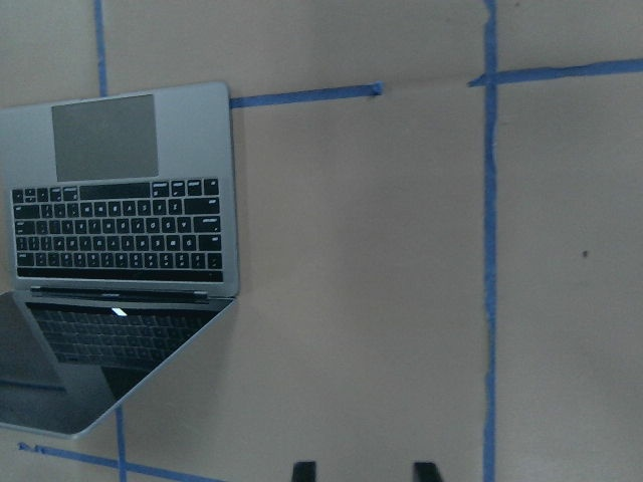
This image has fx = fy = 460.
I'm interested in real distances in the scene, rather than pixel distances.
I'd like to know the distance between pixel column 526, row 248 and pixel column 575, row 184.
6.3 cm.
When you look at this photo, can you tell me which of the two, pixel column 60, row 154 or pixel column 526, row 248, is positioned farther away from the camera that took it?
Pixel column 60, row 154.
Tell me the distance between pixel column 192, row 368 and pixel column 60, row 154.
27.9 cm.
What depth would a depth sensor at the camera report for pixel column 221, row 25?
45.5 cm.
Okay, pixel column 479, row 126 versus pixel column 192, row 368: which one's closer to the camera?
Pixel column 479, row 126.
